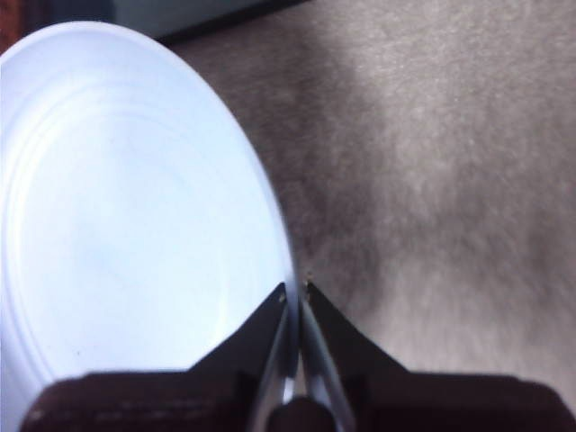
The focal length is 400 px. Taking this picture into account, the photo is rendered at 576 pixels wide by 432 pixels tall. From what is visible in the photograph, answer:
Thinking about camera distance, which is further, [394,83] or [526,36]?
[394,83]

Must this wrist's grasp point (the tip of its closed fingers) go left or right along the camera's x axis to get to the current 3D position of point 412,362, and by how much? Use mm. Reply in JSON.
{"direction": "right", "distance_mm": 45}

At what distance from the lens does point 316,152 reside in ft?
0.592

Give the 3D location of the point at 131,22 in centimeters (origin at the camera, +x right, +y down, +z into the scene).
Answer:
(-9.5, -11.2, 23.9)

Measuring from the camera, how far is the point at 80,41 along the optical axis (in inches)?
6.00

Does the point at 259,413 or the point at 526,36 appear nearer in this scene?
the point at 259,413

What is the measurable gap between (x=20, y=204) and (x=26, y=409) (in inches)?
3.74

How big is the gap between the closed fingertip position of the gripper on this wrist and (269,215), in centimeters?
3.4

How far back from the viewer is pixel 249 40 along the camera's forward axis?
19.9 centimetres

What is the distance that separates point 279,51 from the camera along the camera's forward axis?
19.0 cm

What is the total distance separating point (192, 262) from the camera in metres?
0.167

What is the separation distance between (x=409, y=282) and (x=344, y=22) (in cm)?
11.1

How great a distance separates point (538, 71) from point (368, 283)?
9.7cm

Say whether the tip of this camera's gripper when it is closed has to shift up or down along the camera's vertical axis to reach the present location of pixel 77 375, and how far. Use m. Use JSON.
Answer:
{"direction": "down", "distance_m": 0.045}

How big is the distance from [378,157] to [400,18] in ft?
0.179

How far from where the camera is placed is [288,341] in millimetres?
112

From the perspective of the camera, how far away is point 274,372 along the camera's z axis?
0.305 feet

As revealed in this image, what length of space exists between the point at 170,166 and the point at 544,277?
0.466 feet

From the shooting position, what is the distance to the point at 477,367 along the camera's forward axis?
14.7 cm

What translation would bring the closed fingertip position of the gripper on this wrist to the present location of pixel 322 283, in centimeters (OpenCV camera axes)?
(1.1, 0.1, 5.6)

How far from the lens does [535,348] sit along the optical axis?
13.7 centimetres

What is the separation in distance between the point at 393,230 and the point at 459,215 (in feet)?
0.083

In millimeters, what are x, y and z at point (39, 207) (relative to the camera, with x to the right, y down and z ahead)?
(-121, -3, 192)

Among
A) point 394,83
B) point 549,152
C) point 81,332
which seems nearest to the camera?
point 549,152

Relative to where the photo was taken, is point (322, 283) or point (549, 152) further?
point (322, 283)

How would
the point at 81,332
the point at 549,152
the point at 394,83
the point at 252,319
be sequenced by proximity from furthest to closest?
the point at 81,332
the point at 394,83
the point at 549,152
the point at 252,319

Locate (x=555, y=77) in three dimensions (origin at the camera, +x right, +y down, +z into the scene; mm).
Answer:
(85, -45, 133)
